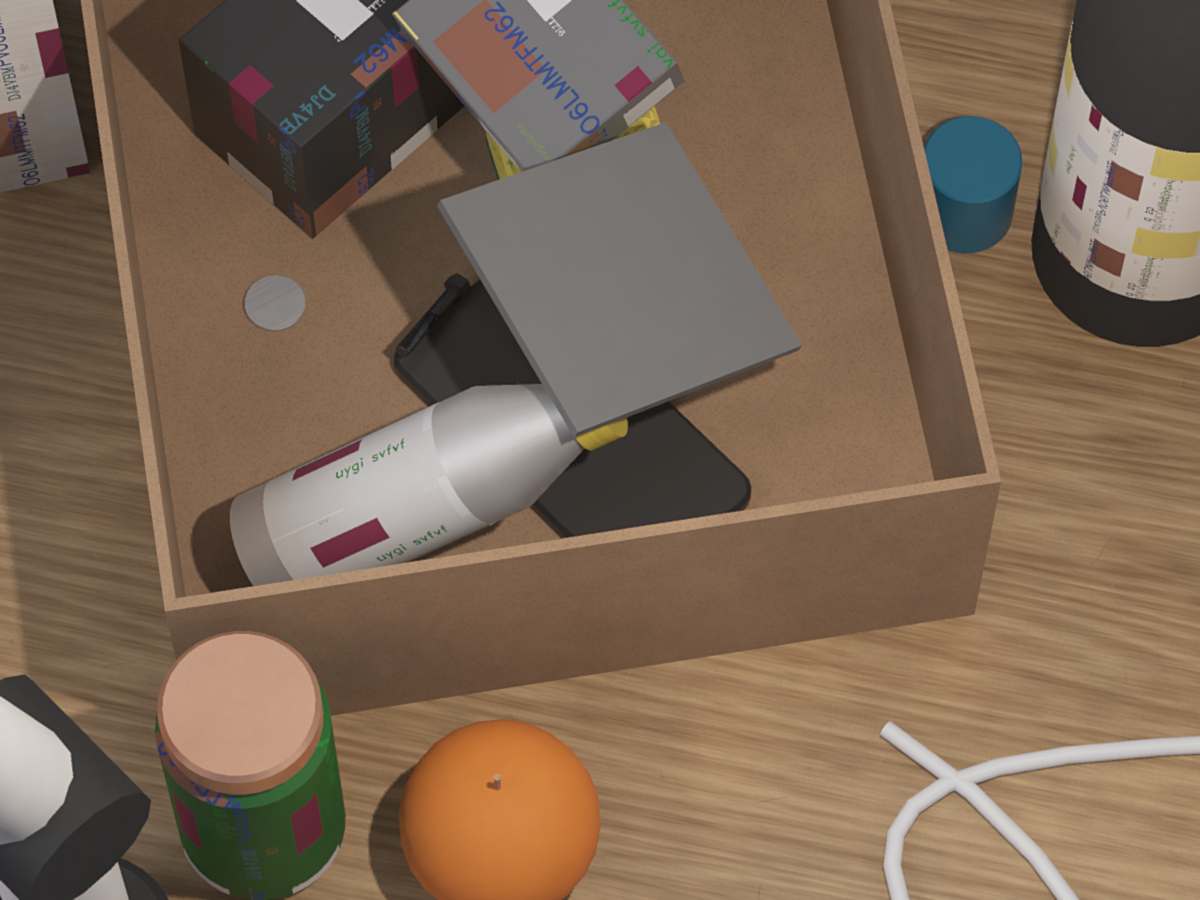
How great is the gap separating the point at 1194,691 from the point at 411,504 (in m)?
0.307

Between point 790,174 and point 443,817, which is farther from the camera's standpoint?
point 790,174

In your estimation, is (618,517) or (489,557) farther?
(618,517)

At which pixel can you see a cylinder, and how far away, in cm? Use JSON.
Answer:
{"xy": [974, 181], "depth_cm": 166.8}

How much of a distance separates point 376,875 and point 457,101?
325 millimetres

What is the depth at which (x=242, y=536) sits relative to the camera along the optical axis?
5.239ft

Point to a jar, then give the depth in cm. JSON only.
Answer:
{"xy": [250, 765], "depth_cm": 148.0}

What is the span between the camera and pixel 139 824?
4.651 feet

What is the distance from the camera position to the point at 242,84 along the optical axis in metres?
1.646

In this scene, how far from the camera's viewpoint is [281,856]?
1.544m

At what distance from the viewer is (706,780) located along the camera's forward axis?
1.607 m

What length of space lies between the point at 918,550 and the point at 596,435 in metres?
0.126

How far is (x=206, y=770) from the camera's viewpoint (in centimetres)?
147.9

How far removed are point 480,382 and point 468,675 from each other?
0.126 metres

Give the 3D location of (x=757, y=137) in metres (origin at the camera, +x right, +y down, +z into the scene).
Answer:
(0.063, -0.126, 1.723)

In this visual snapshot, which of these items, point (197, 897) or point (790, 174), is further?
point (790, 174)

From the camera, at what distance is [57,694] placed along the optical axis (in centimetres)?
162.2

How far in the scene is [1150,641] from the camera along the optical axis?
1.632 meters

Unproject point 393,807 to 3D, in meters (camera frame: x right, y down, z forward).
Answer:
(-0.077, 0.134, 1.602)
